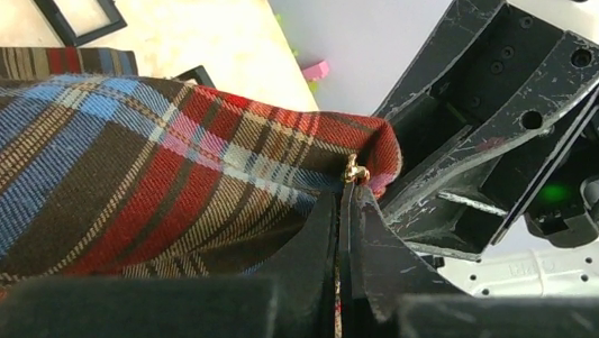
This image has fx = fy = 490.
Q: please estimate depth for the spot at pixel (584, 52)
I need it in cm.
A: 17.6
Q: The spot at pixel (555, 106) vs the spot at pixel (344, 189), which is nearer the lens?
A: spot at pixel (344, 189)
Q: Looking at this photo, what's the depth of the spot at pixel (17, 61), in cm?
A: 35.2
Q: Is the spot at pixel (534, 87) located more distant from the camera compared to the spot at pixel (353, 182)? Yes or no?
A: Yes
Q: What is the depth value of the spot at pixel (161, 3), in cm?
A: 51.5
